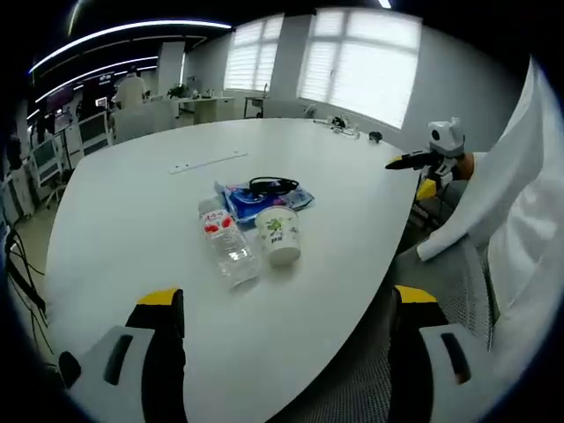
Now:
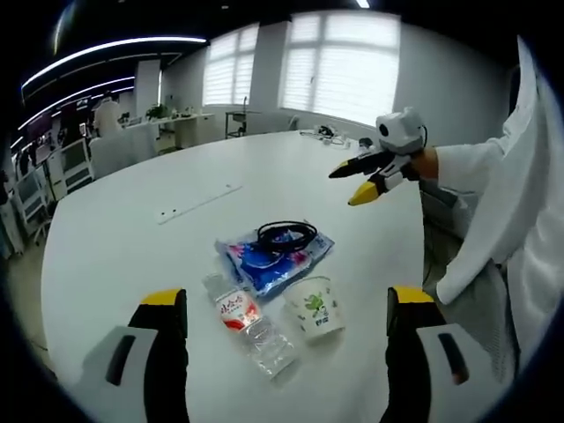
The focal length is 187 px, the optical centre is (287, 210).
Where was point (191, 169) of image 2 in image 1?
[206, 139]
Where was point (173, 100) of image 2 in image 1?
[194, 82]
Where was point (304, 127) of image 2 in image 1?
[319, 117]
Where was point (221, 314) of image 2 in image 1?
[204, 222]
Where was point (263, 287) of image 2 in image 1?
[244, 217]
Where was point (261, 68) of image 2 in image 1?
[283, 57]
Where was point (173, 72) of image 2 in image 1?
[196, 55]
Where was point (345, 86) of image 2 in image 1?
[363, 82]
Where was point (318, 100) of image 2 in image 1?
[336, 92]
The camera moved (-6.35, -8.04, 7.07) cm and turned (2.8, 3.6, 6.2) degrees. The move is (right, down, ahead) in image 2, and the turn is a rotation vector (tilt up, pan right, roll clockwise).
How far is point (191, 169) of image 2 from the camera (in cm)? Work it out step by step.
In image 1: (206, 139)
Lens distortion: too large to triangulate
Depth: about 66.8 cm
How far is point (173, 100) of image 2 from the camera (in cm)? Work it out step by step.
In image 1: (194, 82)
Lens distortion: too large to triangulate
Depth: about 439.6 cm
